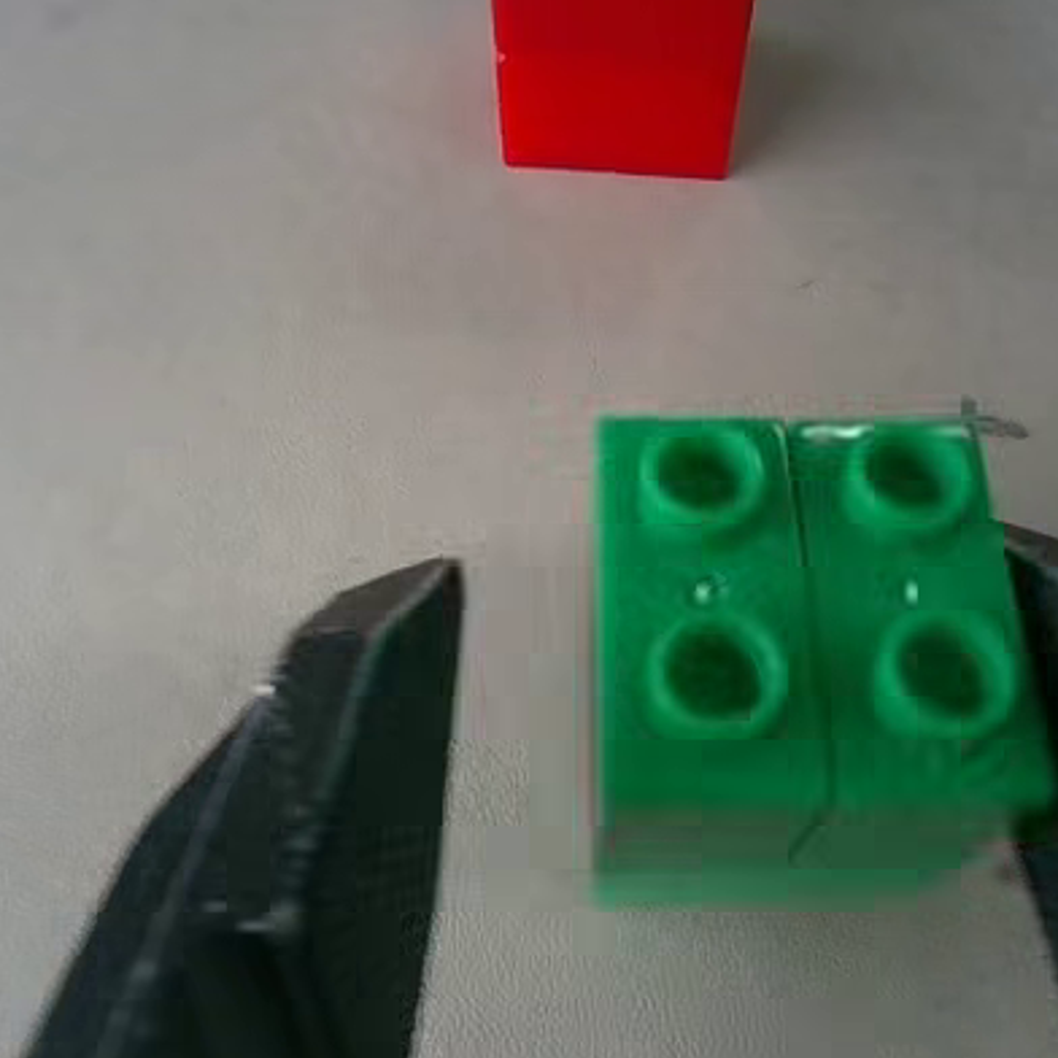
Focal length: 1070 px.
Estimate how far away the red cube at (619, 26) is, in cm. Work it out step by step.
True size ~ 3.0 cm
Opposite edges: (495, 26), (748, 26)
Size in pixels = 748 - 495 = 253 px
Distance from the camera = focal length * true size / size in pixels = 1070 * 3.0 / 253 = 12.7 cm
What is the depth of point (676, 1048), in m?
0.096
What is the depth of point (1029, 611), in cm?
8.6
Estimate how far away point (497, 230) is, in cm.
13.8
